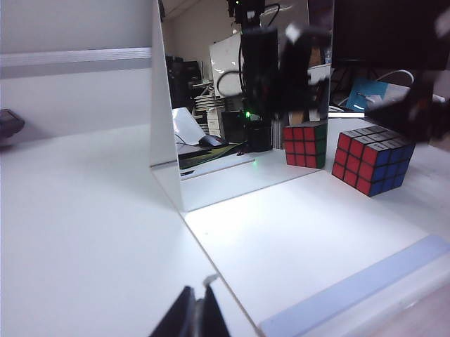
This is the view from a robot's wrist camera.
Is the cube at (305,138) too wide to fit between gripper fingers opened all the way to 9 centimeters?
nope

The spot occupied by the black monitor at (377,33) is where the cube at (305,138) needs to end up; what move in the camera's left/right, up/down and forward/back directions gets it there? Measure in cm.
right by 17.2 centimeters / up by 20.7 centimeters / forward by 19.0 centimeters

